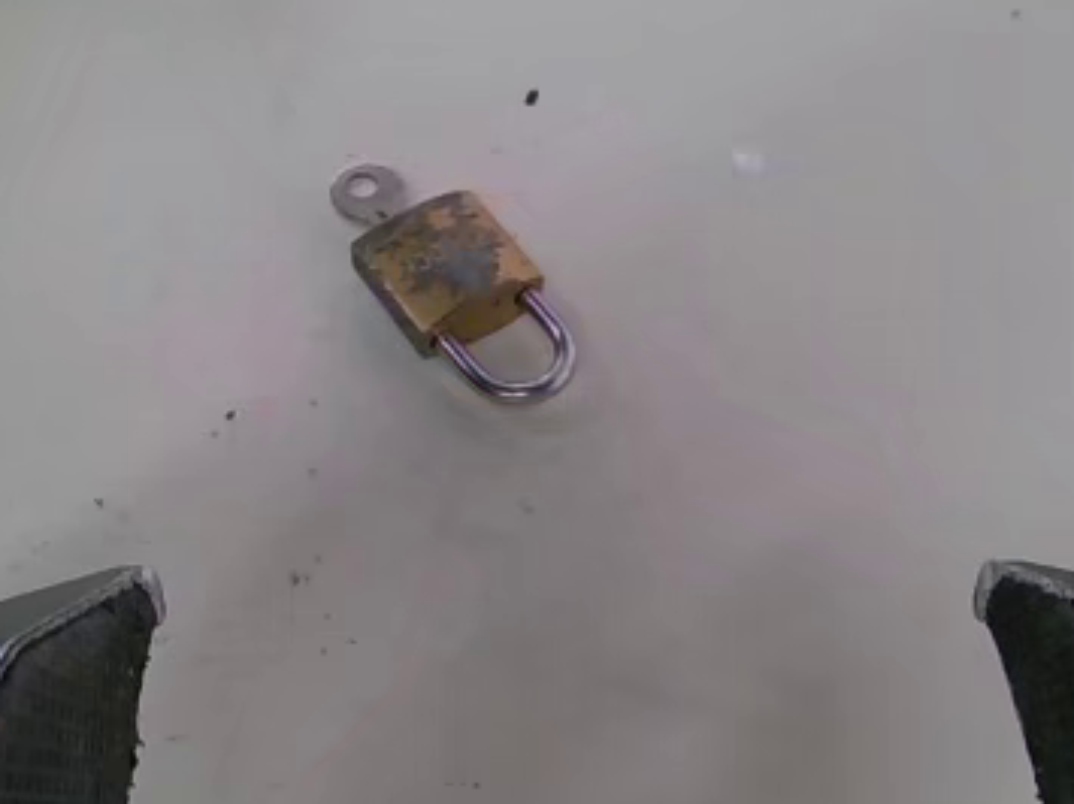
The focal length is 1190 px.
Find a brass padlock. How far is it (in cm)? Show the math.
Location: (440, 261)
Edges: (396, 325), (507, 236)
Apparent span = sqrt((507 - 396)**2 + (325 - 236)**2) = 142 px
Physical span ~ 2.4 cm
Depth = focal length * physical span / apparent span = 1190 * 2.4 / 142 = 20.1 cm
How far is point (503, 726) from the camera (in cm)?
16.0
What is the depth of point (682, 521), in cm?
18.0
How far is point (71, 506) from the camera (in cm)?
18.1
